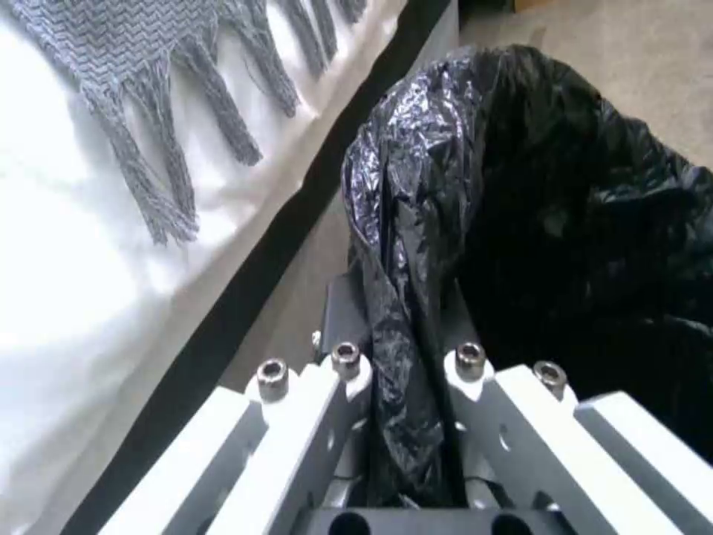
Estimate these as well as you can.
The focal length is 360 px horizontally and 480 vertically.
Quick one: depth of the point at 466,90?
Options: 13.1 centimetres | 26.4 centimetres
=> 13.1 centimetres
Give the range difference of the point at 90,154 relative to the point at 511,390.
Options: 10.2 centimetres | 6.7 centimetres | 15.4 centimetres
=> 15.4 centimetres
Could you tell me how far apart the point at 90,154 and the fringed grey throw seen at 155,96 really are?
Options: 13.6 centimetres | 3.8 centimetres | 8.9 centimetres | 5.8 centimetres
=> 5.8 centimetres
